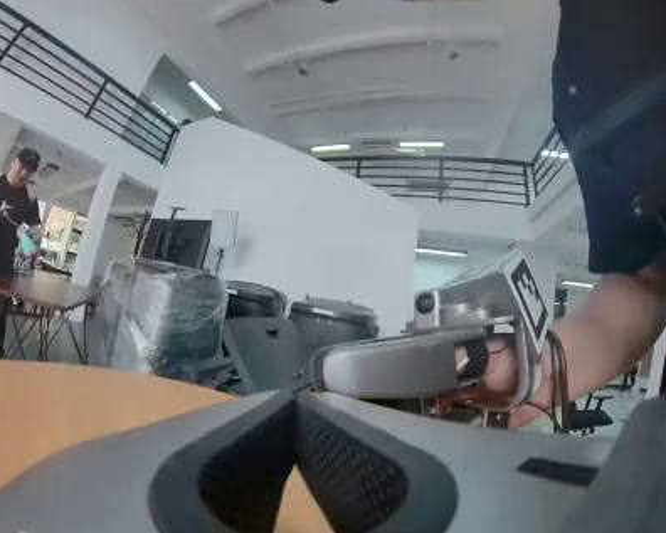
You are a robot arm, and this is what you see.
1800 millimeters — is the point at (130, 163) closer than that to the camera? nope
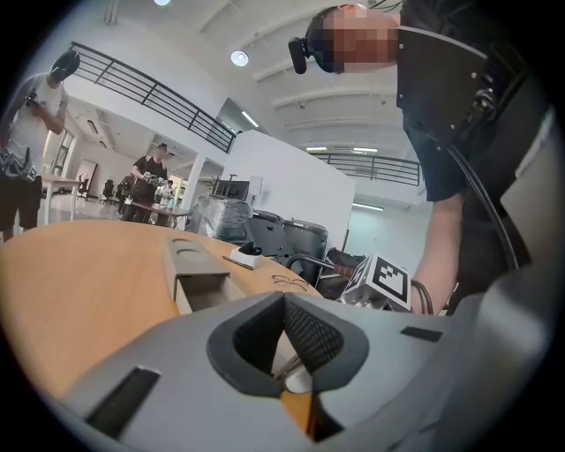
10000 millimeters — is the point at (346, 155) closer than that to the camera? yep
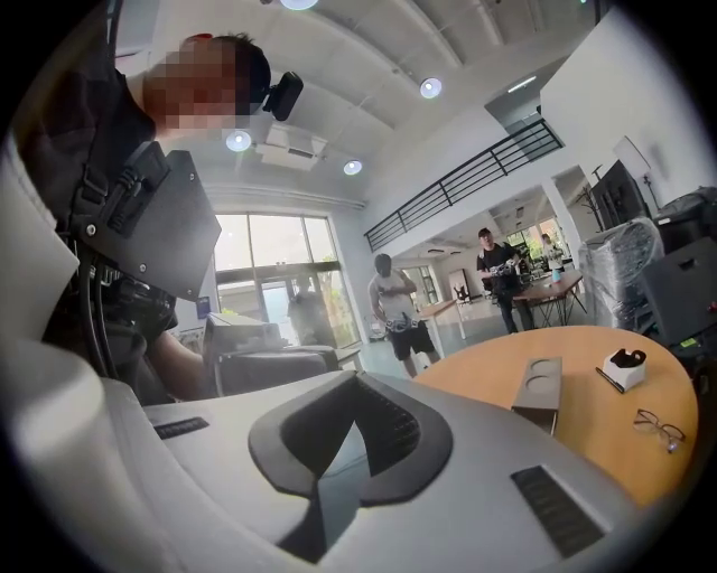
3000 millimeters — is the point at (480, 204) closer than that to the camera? nope
